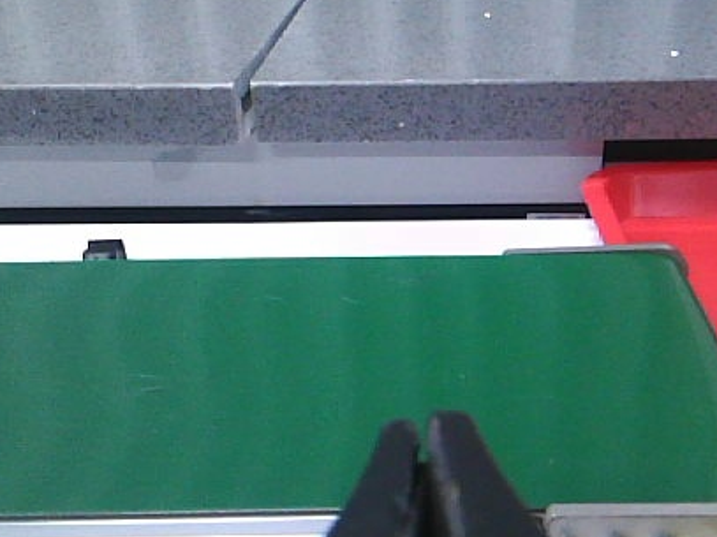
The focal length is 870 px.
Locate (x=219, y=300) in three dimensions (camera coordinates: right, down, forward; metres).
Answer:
(-0.056, 0.013, 0.359)

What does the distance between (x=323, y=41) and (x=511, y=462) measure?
402 mm

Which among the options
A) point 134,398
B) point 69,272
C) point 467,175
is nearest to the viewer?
point 134,398

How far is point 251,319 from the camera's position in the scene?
0.345 m

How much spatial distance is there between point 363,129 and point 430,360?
244 mm

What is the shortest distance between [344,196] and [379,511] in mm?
489

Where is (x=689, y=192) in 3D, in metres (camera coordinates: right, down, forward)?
(0.208, -0.048, 0.534)

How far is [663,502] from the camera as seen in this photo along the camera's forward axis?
0.247m

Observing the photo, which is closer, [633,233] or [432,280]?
[432,280]

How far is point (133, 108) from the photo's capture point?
0.529 meters

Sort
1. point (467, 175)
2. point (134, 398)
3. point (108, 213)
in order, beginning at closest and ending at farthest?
point (134, 398) < point (467, 175) < point (108, 213)

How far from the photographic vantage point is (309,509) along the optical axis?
25.6 cm

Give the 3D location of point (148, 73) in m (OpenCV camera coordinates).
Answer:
(-0.129, -0.121, 0.545)

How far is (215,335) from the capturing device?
337 mm

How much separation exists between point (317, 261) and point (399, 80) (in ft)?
0.587

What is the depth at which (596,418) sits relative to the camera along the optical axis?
280 millimetres

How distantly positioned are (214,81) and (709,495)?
1.242ft

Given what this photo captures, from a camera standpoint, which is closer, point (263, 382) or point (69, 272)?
point (263, 382)

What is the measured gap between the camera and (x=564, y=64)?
52.9 centimetres

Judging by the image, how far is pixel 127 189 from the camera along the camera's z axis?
0.583 meters

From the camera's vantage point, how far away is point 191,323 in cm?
34.6

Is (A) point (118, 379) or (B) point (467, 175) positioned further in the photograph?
(B) point (467, 175)

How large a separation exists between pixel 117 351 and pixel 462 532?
0.268 meters
